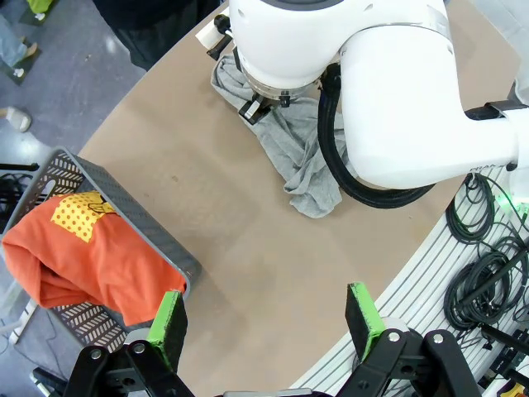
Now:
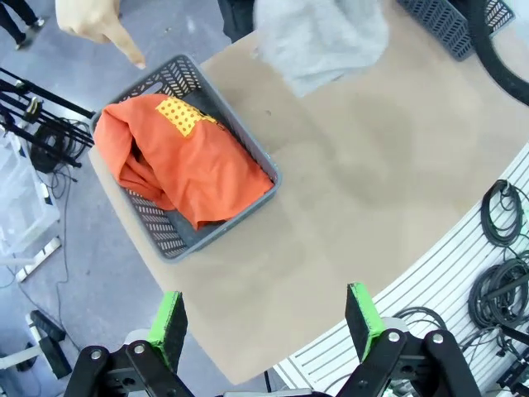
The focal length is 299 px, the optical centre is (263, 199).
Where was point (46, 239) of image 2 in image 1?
[25, 299]
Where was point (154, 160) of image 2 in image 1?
[68, 273]
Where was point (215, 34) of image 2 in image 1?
hidden
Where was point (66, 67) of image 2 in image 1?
[0, 120]
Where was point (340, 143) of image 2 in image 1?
[261, 197]
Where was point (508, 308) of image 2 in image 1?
[489, 303]
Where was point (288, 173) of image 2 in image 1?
[210, 244]
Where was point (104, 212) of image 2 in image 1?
hidden
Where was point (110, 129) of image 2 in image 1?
[15, 259]
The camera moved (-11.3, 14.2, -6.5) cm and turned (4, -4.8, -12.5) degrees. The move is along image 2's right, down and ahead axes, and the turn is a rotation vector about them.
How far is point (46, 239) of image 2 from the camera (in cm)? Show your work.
In image 1: (25, 299)
Lens distortion: too large to triangulate
Depth by eye ≈ 149.9 cm
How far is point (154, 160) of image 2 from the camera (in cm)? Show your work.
In image 1: (68, 273)
Lens distortion: too large to triangulate
Depth by eye ≈ 47.0 cm
